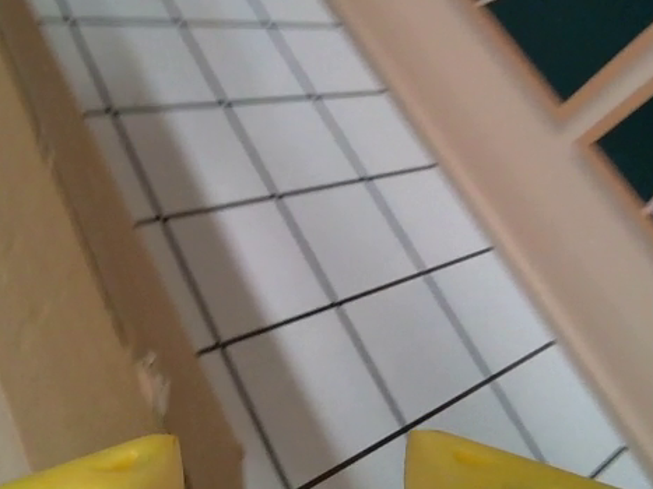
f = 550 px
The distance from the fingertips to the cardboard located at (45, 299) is 9.8 cm.
